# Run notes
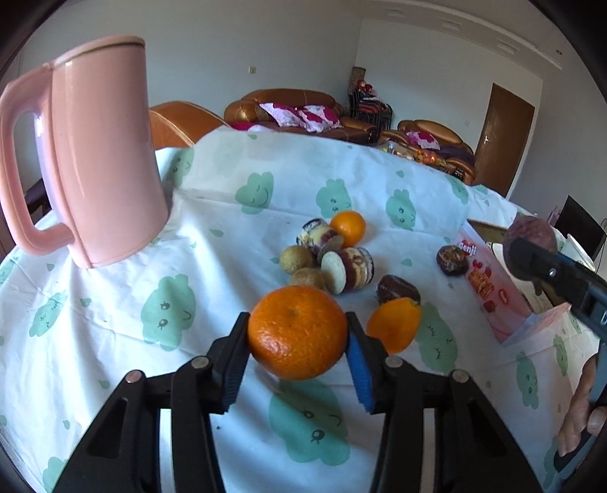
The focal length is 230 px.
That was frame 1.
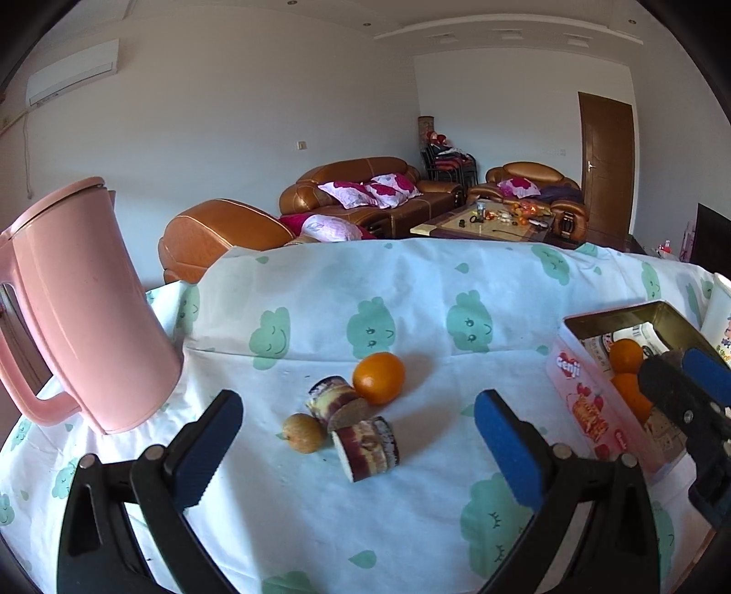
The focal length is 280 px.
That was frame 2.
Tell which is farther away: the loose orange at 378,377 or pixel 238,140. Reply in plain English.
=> When the loose orange at 378,377 and pixel 238,140 are compared by camera distance, the farther is pixel 238,140.
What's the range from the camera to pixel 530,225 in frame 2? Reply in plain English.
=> Seen from the camera, pixel 530,225 in frame 2 lies at a depth of 158.1 cm.
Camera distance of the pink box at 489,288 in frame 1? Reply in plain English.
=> The z-distance from the camera to the pink box at 489,288 in frame 1 is 17.5 cm.
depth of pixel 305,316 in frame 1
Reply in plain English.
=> Looking through the camera, pixel 305,316 in frame 1 is about 9.5 cm away.
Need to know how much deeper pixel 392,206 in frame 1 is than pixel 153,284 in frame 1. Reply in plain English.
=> Along the viewing axis, pixel 392,206 in frame 1 lies beyond pixel 153,284 in frame 1 by 11.9 cm.
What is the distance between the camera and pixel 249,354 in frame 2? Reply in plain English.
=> The distance between the lens and pixel 249,354 in frame 2 is 25.1 cm.
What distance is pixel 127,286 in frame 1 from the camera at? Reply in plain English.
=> Pixel 127,286 in frame 1 sits 16.0 cm from the camera.
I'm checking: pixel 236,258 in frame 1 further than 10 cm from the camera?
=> Yes
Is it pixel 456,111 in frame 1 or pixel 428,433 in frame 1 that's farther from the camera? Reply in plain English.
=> Measured from the camera, the farther of pixel 456,111 in frame 1 and pixel 428,433 in frame 1 is pixel 456,111 in frame 1.
